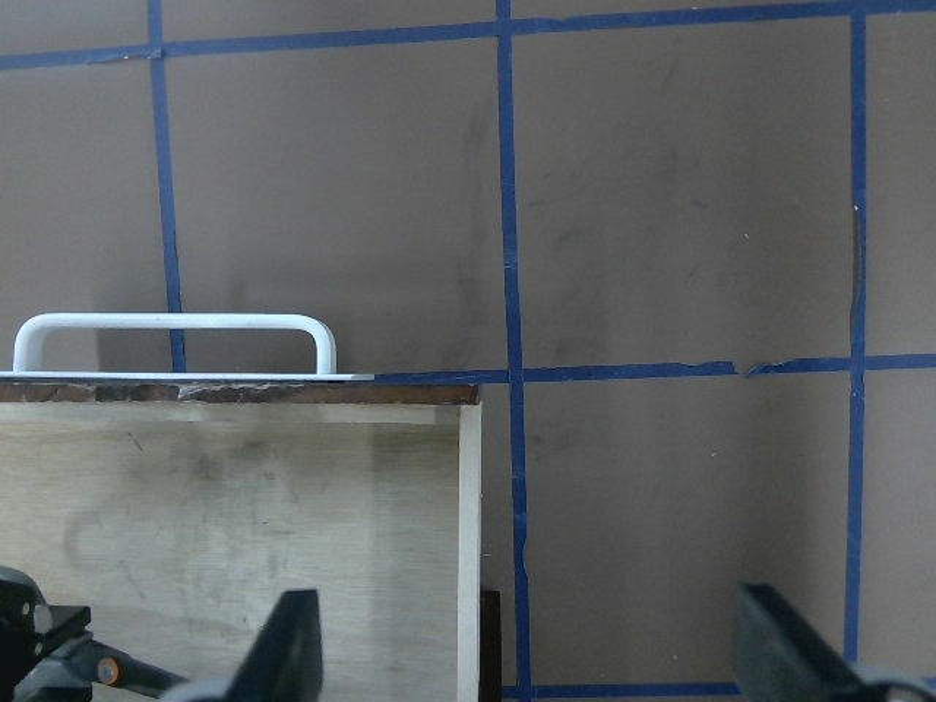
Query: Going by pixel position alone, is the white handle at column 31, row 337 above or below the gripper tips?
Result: The white handle at column 31, row 337 appears above the gripper tips in the picture.
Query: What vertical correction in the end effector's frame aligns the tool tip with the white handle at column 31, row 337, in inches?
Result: It's 1.9 in up in the gripper's frame.
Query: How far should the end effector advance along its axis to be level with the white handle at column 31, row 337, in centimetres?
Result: 19.7 cm ahead.
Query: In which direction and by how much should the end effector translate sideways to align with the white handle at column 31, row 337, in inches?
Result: Something like 9.5 in to the left.
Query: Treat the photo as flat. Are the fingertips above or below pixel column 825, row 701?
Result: The fingertips appear above pixel column 825, row 701 in the photo.
